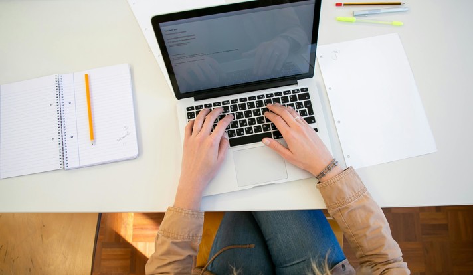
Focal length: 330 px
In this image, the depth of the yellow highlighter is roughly 802 mm.
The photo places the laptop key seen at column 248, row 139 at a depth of 722 mm.
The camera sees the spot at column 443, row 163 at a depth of 716 mm.
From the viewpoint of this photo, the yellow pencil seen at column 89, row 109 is 755 mm away.
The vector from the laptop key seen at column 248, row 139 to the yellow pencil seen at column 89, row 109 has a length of 367 mm.
